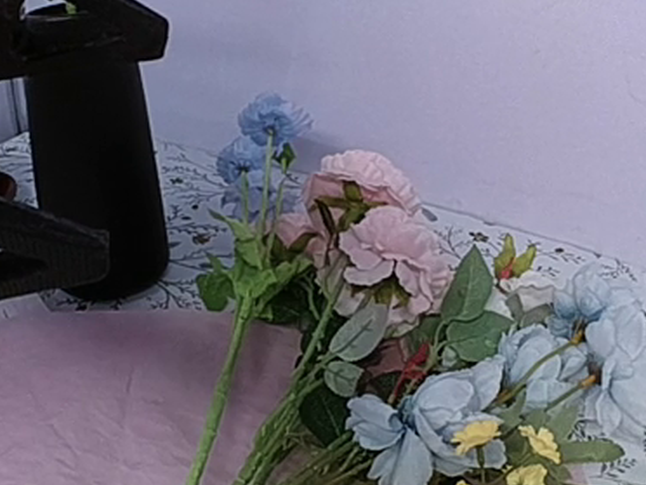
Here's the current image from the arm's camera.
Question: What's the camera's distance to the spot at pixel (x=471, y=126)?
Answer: 54.1cm.

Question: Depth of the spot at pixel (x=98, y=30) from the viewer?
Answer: 19.3cm.

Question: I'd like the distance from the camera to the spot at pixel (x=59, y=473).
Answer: 28.3cm.

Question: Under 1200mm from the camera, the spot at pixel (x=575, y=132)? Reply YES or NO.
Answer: YES.

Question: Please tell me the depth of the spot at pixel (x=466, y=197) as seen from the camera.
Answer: 57.6cm.

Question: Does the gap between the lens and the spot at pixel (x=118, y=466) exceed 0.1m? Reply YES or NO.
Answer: YES.

